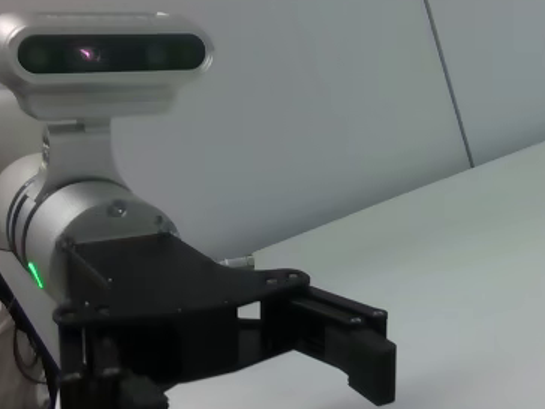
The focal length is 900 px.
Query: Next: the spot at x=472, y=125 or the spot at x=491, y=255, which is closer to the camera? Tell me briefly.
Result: I'd say the spot at x=491, y=255.
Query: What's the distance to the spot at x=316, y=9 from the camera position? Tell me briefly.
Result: The camera is 79.0 centimetres from the spot at x=316, y=9.
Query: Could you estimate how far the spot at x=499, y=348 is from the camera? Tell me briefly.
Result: Its depth is about 56.3 centimetres.
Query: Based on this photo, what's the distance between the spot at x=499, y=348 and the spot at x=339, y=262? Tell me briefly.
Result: Close to 21.7 centimetres.
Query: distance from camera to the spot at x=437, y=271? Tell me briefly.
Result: Depth: 68.3 centimetres.
